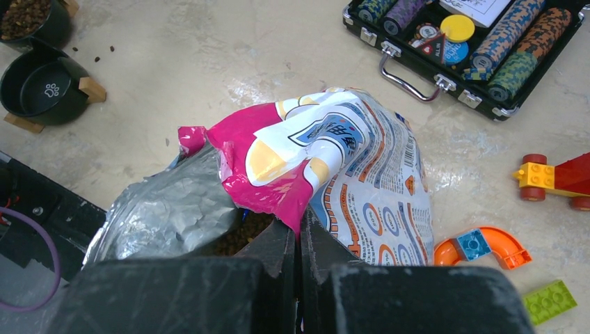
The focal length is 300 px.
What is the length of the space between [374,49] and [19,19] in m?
0.632

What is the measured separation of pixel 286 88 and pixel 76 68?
35.1cm

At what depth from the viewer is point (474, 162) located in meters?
0.437

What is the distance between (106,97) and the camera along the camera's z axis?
1.734 feet

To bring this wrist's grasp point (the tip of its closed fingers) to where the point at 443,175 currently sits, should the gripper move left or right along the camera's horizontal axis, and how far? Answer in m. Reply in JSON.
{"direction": "right", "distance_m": 0.210}

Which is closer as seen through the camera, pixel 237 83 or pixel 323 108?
pixel 323 108

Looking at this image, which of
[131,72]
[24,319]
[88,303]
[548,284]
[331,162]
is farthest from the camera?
[131,72]

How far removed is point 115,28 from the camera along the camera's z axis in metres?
0.568

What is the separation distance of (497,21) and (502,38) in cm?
5.4

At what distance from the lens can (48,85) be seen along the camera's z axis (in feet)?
1.696

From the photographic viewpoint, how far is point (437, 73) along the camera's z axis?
442mm

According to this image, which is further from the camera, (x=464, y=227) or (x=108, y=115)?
(x=108, y=115)

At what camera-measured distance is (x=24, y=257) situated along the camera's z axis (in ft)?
1.517

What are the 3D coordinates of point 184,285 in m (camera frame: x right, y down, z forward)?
(-0.012, 0.012, 0.032)

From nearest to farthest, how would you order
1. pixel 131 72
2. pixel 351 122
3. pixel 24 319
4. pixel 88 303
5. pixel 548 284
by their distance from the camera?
pixel 88 303, pixel 351 122, pixel 548 284, pixel 24 319, pixel 131 72

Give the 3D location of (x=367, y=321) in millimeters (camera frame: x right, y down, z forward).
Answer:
(7, 15, 30)

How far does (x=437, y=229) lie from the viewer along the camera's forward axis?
1.375 feet

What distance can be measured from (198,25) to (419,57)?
1.284 ft

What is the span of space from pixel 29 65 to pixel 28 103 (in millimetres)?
68

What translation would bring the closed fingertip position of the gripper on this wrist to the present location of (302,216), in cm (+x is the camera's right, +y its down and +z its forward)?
(0.3, -0.9, -2.9)

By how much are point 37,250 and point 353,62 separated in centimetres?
58.1

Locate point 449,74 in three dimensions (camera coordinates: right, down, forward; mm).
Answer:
(216, -141, 436)

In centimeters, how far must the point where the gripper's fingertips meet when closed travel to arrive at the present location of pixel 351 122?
5.8

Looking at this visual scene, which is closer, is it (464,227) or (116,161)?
(464,227)

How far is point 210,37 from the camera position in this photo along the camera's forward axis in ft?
1.773

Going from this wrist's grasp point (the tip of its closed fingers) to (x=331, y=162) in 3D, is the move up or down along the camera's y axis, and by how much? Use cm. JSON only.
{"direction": "up", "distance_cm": 3.0}

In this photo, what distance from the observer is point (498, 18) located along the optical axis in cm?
46.4
